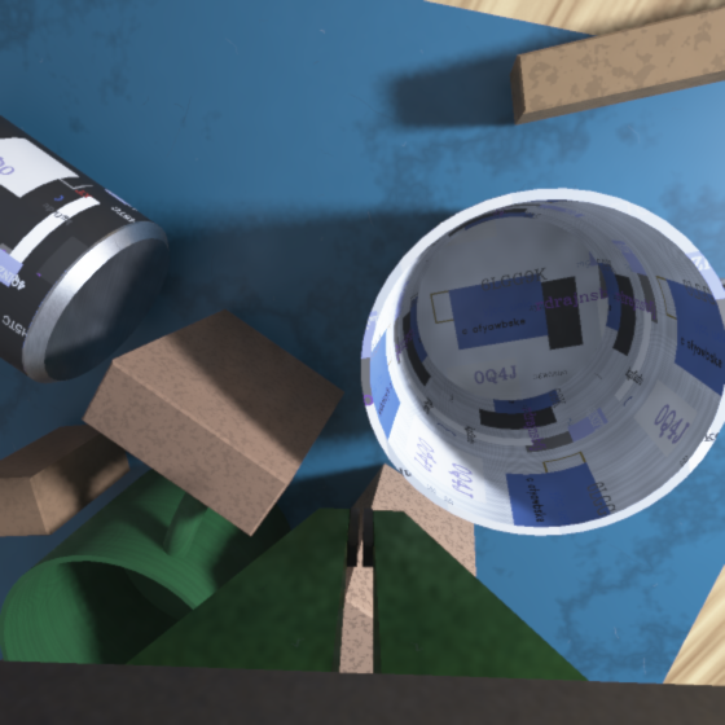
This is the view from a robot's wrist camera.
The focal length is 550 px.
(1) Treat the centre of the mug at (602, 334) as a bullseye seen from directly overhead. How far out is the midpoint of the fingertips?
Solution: About 2.0 inches.
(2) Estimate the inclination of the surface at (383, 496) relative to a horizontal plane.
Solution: About 90 deg.
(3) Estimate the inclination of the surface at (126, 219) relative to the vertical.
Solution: About 8 deg.
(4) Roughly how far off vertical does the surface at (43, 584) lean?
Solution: About 0 deg.
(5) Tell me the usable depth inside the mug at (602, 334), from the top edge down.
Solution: About 3.4 inches.
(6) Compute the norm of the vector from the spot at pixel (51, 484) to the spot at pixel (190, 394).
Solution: About 3.8 inches.
